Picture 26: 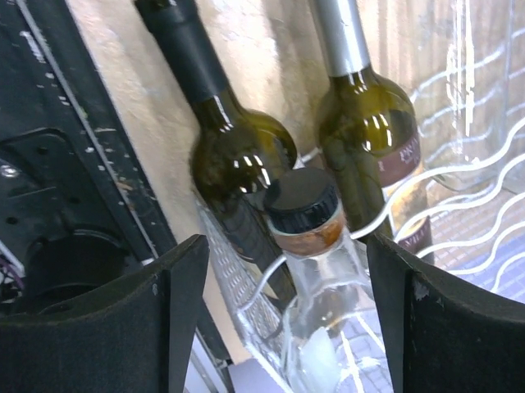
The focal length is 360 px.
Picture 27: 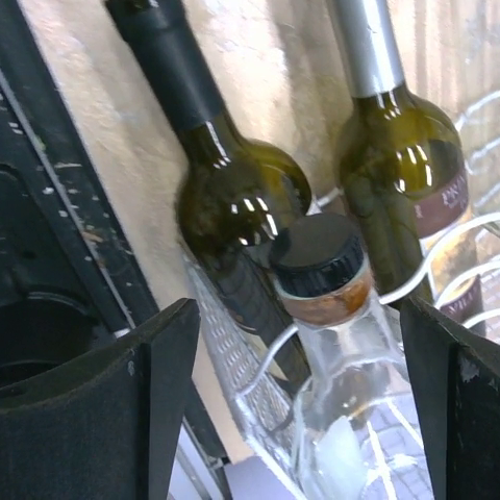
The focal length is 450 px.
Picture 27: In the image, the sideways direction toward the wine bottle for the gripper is right.
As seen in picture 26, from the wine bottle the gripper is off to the left.
